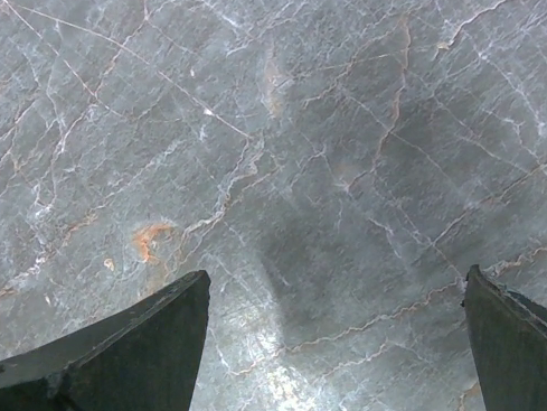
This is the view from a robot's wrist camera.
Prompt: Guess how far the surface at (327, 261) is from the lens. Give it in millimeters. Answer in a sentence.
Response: The estimated depth of the surface at (327, 261) from the camera is 172 mm.

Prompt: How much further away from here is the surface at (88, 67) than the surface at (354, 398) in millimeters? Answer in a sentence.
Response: The additional distance from the camera to the surface at (88, 67), beyond the surface at (354, 398), is 41 mm.

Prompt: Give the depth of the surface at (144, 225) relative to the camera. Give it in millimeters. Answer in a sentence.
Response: The surface at (144, 225) is at a depth of 198 mm.

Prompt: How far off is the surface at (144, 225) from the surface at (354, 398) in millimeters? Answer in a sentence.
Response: Taking depth into account, the surface at (354, 398) and the surface at (144, 225) are 103 mm apart.

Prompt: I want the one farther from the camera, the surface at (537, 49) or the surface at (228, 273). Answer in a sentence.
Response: Checking the surface at (537, 49) against the surface at (228, 273), the farther from the camera turns out to be the surface at (228, 273).

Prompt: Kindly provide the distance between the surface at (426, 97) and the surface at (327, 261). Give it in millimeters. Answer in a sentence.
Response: The surface at (426, 97) and the surface at (327, 261) sit about 67 mm from each other.

